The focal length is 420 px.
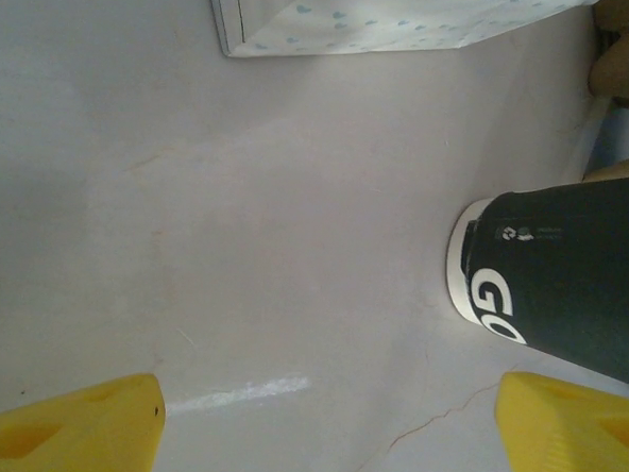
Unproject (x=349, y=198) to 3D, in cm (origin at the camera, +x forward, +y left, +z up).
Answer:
(15.2, -1.3, 1.4)

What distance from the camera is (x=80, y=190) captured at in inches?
4.12

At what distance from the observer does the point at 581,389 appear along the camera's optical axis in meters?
0.078

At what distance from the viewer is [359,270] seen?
15.7 cm

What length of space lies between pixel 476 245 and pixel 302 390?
0.090 m

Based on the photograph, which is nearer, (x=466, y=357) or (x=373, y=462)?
(x=373, y=462)

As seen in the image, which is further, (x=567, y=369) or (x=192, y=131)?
(x=567, y=369)

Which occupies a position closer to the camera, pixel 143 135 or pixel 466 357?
pixel 143 135

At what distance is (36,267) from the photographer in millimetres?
100

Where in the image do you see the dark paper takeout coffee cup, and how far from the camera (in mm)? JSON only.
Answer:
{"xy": [568, 292], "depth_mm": 134}

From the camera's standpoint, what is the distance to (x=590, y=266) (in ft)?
0.418

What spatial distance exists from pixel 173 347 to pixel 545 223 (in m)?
0.129

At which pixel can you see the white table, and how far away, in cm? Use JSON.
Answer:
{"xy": [249, 251], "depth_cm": 13.1}

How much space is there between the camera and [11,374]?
3.87 inches

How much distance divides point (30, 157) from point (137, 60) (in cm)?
3.7

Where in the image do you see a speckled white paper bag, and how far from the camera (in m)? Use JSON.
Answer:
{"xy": [407, 16], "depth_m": 0.108}

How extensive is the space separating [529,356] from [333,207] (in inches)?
6.29

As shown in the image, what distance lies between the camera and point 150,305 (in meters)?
0.115

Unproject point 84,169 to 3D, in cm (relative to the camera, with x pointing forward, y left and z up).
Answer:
(10.5, 5.7, 1.7)

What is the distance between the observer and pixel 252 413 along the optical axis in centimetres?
13.4
